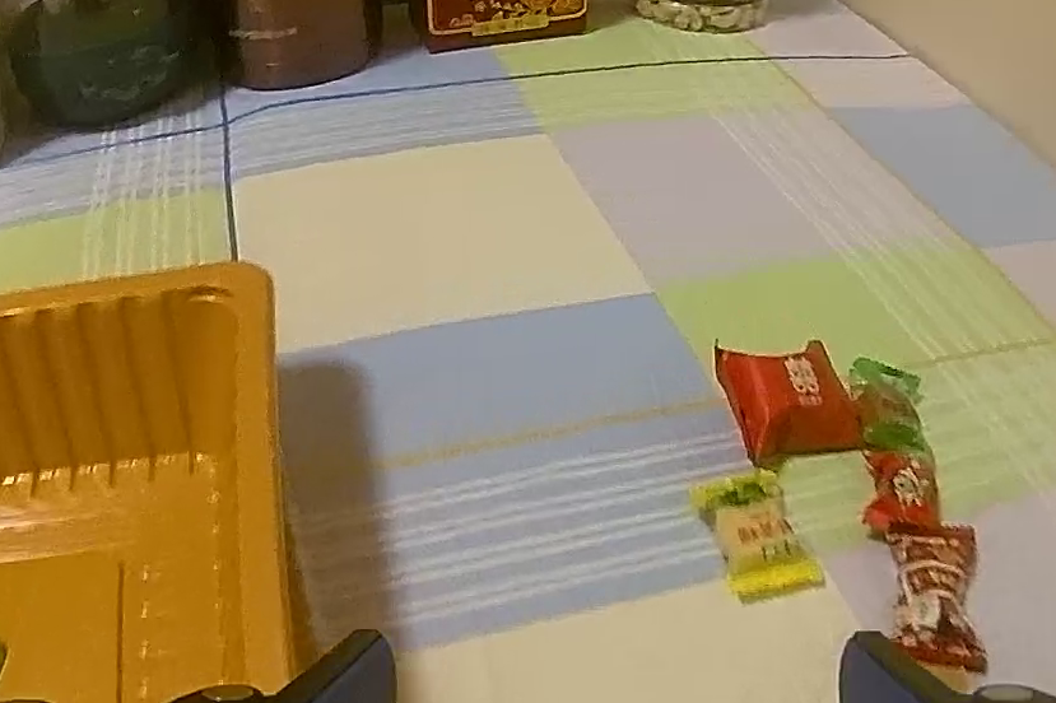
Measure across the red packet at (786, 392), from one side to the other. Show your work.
Actual span ≈ 3.5 cm
Opposite edges: (781, 356), (797, 454)
Apparent span = √((797 - 781)² + (454 - 356)²) = 99 px
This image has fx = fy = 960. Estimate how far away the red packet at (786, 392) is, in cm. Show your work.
Depth = focal length × actual span / apparent span = 960 × 3.5 / 99 = 33.9 cm
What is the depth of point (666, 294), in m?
0.405
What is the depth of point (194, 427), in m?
0.320
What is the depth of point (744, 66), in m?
0.577
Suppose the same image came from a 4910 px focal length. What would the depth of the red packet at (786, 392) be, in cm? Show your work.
Depth = focal length × actual span / apparent span = 4910 × 3.5 / 99 = 173.6 cm
